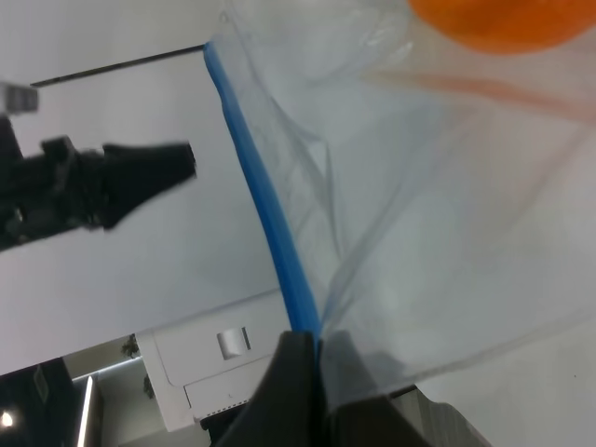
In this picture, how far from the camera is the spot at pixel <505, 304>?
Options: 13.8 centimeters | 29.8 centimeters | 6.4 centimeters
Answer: 29.8 centimeters
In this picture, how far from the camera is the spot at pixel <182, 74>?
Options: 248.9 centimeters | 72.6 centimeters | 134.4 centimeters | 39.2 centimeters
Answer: 72.6 centimeters
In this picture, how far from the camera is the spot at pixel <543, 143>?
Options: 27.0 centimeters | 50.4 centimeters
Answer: 27.0 centimeters
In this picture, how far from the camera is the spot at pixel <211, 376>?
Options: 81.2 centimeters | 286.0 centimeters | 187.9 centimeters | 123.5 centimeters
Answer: 123.5 centimeters
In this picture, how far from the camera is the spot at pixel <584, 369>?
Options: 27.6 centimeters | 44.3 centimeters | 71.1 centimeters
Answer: 27.6 centimeters
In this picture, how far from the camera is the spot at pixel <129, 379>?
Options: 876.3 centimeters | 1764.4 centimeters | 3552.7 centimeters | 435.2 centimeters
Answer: 435.2 centimeters
